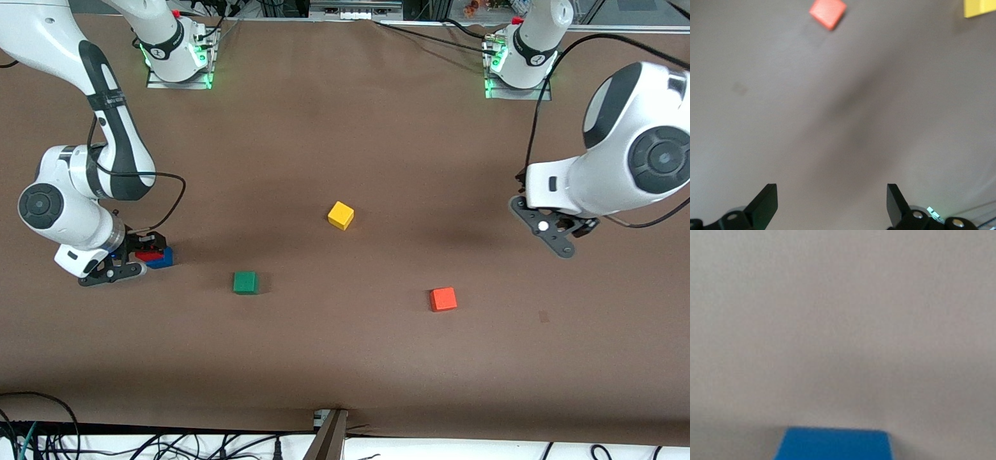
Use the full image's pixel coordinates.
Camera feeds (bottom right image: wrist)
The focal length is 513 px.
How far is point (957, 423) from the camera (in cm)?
24.5
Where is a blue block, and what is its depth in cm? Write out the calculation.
Position in the image: (832, 456)
Opposite edges: (775, 457), (892, 459)
Apparent size = √((892 − 775)² + (459 − 457)²) = 117 px
True size ≈ 4.7 cm
Distance from the camera = focal length × true size ÷ apparent size = 513 × 4.7 ÷ 117 = 20.6 cm
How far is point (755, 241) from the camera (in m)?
0.23
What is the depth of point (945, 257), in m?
0.23
